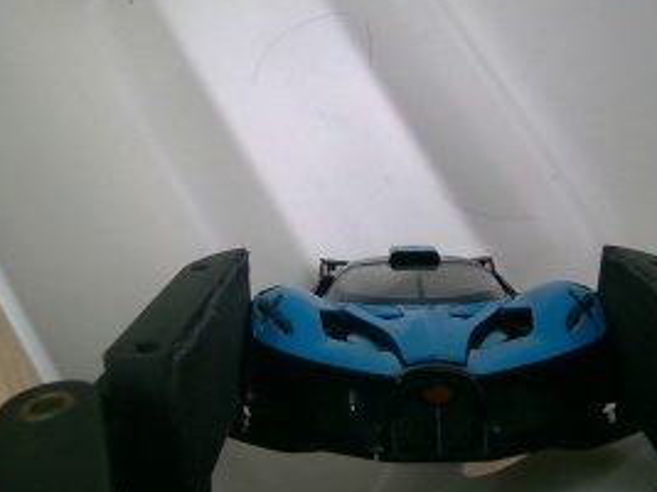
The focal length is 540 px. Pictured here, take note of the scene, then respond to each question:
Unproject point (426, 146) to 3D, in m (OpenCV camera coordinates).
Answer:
(0.046, -0.046, 0.245)

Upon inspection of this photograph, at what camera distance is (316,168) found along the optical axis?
243 millimetres

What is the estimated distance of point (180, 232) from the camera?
234 millimetres

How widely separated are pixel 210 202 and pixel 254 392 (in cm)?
15.7

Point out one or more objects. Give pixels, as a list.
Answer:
- blue toy car (424,318)

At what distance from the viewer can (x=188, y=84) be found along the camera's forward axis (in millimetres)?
250

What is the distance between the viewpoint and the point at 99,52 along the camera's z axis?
0.824 feet

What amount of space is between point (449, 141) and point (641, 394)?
0.178 metres

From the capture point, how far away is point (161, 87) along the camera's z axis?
9.84 inches

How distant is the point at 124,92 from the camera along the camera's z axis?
0.815ft

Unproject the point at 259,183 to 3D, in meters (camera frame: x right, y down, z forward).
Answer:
(-0.030, -0.028, 0.240)

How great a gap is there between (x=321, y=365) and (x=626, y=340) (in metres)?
0.051

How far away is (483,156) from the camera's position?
240 millimetres

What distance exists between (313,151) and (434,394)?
177mm

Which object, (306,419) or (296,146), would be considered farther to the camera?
(296,146)

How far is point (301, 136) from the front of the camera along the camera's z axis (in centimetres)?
24.6

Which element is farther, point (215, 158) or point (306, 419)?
point (215, 158)

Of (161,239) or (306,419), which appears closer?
(306,419)
